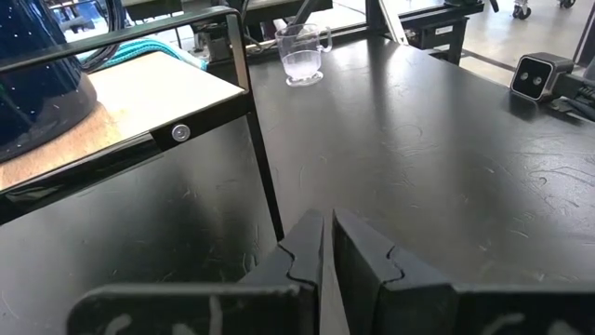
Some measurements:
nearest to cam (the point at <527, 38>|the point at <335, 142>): point at <335, 142>
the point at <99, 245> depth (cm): 27.8
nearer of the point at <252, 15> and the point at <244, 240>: point at <244, 240>
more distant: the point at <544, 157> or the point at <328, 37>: point at <328, 37>
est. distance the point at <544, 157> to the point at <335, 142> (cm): 20.4
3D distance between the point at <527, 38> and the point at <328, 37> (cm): 268.8
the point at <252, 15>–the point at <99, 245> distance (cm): 91.8
